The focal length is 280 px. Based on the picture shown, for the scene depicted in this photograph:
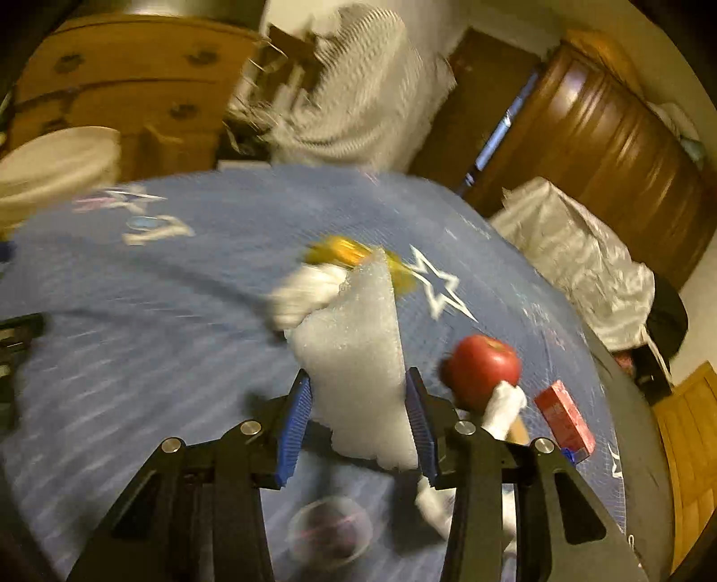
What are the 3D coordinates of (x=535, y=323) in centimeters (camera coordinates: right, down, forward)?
(32.8, 3.4, 42.9)

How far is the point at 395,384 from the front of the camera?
0.10m

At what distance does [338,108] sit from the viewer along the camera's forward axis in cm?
104.0

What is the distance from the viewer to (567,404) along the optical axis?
0.755 ft

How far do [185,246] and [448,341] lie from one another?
0.767 ft

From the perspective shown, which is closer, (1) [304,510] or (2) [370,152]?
(1) [304,510]

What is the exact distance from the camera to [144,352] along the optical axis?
0.326ft

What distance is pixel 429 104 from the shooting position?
1737 mm

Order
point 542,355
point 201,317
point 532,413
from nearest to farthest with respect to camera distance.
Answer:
point 201,317 → point 532,413 → point 542,355

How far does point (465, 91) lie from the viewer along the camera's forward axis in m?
1.74

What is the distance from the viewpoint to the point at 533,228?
1.17m

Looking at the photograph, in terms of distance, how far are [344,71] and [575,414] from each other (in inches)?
58.54

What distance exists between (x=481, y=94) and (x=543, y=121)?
2.355 ft

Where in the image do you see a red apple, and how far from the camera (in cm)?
[485, 365], 18.2 cm

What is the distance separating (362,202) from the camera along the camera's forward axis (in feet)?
1.29

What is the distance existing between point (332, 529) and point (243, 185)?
0.32 meters

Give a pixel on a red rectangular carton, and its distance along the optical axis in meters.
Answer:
[565,420], 0.217 meters

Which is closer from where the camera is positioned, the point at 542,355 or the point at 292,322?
the point at 292,322

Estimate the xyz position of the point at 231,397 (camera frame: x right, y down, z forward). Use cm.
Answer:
(-5.8, 4.2, 11.1)
